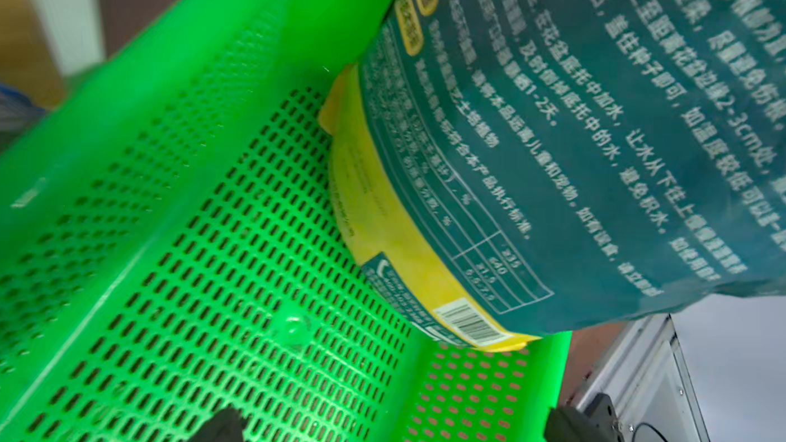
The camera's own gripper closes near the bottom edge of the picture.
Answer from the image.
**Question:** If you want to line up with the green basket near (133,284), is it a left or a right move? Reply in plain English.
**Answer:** With respect to the fingers, the green basket near (133,284) is located on the left.

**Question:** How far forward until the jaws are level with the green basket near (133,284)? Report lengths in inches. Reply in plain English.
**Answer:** Along where the gripper points, the separation between its tips and the green basket near (133,284) is 3.8 inches.

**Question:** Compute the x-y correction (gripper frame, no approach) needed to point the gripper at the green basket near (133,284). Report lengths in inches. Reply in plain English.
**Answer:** To line the gripper up with the green basket near (133,284) in its own frame, it should move 5.2 inches to the left and 1.2 inches down.

